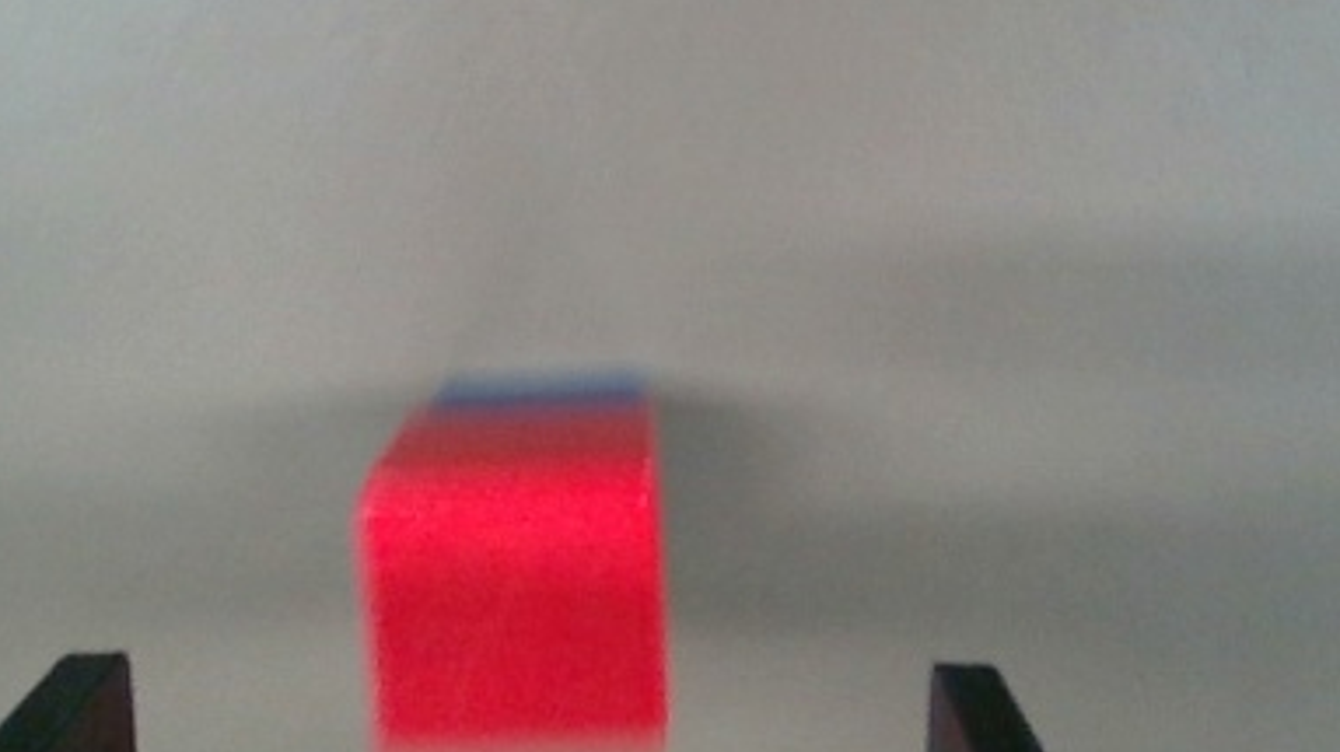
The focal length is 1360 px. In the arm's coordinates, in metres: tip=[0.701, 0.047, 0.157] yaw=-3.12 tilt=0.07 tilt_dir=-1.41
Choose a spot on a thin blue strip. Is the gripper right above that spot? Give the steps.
Thin blue strip: at (540, 389)
Going straight down, the gripper lands at: (571, 545)
Gap right in the image ~ -0.011 m
Gap up in the image ~ 0.009 m
Image right, in the arm's axes = (cos(yaw), sin(yaw)) = (cos(-3.12), sin(-3.12)) = (-1.000, -0.022)
Image up, in the arm's axes = (-sin(yaw), cos(yaw)) = (0.022, -1.000)
Move = gap right * image right + gap up * image up = -0.011 * (-1.000, -0.022) + 0.009 * (0.022, -1.000) = (0.011, -0.009) m
New position = tip + move = (0.701, 0.047) + (0.011, -0.009) = (0.712, 0.038) m
Distance to move = sqrt(0.011**2 + (-0.009)**2) = 0.014 m
Lined up (within 0.02 m)? 0.014 < 0.02, so yes
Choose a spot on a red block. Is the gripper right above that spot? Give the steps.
Red block: at (519, 606)
Going straight down, the gripper lands at: (571, 545)
Gap right in the image ~ -0.008 m
Gap up in the image ~ -0.011 m
Image right, in the arm's axes = (cos(yaw), sin(yaw)) = (cos(-3.12), sin(-3.12)) = (-1.000, -0.022)
Image up, in the arm's axes = (-sin(yaw), cos(yaw)) = (0.022, -1.000)
Move = gap right * image right + gap up * image up = -0.008 * (-1.000, -0.022) + (-0.011) * (0.022, -1.000) = (0.008, 0.011) m
New position = tip + move = (0.701, 0.047) + (0.008, 0.011) = (0.709, 0.058) m
Distance to move = sqrt(0.008**2 + 0.011**2) = 0.014 m
Lined up (within 0.02 m)? 0.014 < 0.02, so yes
